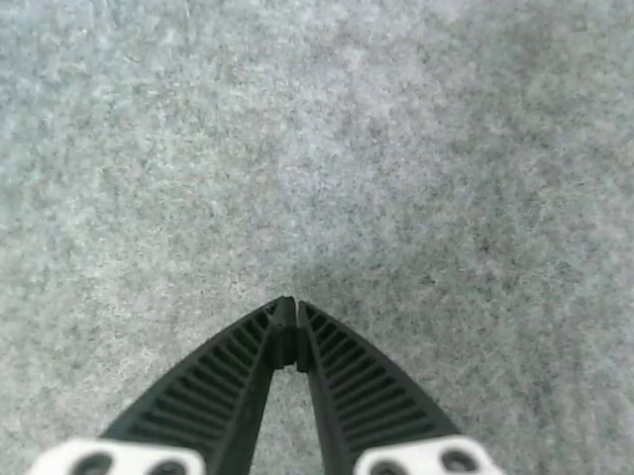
The spot at pixel column 307, row 385 and the spot at pixel column 533, row 236: distance? Answer in inches. Answer: distance from the spot at pixel column 307, row 385 to the spot at pixel column 533, row 236 is roughly 3.3 in
Depth comparison between the spot at pixel column 208, row 441 and the spot at pixel column 78, row 84: which is farther? Answer: Of the spot at pixel column 208, row 441 and the spot at pixel column 78, row 84, the camera is farther from the spot at pixel column 78, row 84.
i need the depth for the spot at pixel column 477, row 404
Answer in inches. Answer: The spot at pixel column 477, row 404 sits 5.2 in from the camera.
what is distance of the spot at pixel column 307, row 385 to the camera
Answer in inches. Answer: The camera's distance to the spot at pixel column 307, row 385 comes out to 5.3 in.
